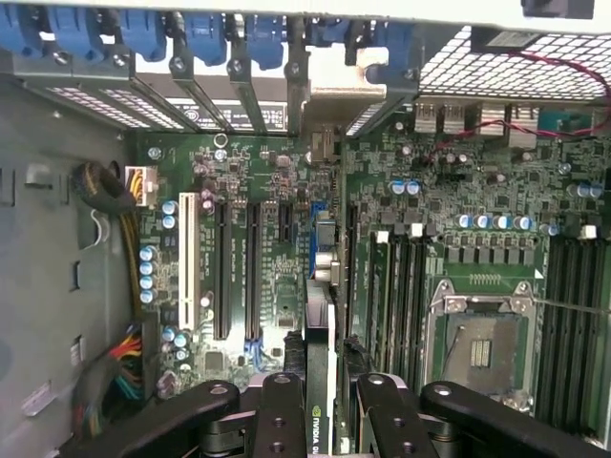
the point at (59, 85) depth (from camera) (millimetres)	139
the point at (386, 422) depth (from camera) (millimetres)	83
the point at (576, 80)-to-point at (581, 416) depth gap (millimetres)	85
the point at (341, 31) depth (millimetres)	124
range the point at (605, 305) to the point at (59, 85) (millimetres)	340
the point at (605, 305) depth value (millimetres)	258
